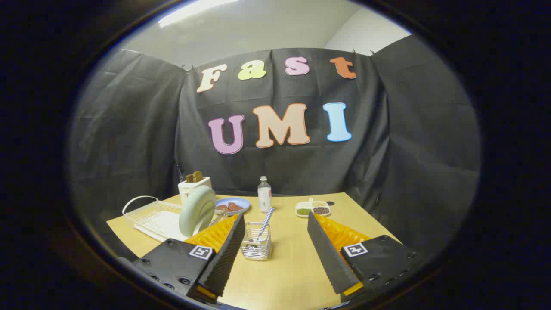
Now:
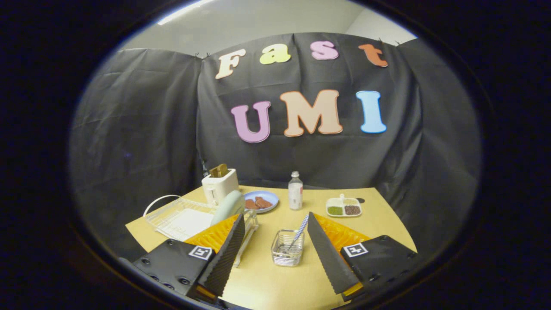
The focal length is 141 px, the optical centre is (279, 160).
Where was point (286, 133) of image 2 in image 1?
[258, 145]
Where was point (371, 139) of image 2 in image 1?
[337, 147]
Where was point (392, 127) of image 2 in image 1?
[358, 135]
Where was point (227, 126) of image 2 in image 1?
[203, 138]
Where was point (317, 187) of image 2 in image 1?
[287, 194]
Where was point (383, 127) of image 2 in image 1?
[348, 135]
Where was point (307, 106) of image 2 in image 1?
[277, 119]
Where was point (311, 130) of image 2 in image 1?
[280, 141]
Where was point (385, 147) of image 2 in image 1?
[352, 154]
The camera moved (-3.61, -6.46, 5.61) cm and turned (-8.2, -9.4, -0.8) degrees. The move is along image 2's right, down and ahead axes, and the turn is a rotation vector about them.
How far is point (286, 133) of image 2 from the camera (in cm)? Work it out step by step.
Same point in image 1: (258, 145)
Lens distortion: small
With the camera's turn undone = (258, 145) rotated by (8.2, 9.4, 0.8) degrees = (281, 124)
Parallax in y = 124 − 133 = -9 px, too small to triangulate
Depth by eye ≈ 92.2 cm
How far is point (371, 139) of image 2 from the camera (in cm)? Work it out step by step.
Same point in image 1: (337, 147)
Lens distortion: too large to triangulate
Depth by eye ≈ 73.0 cm
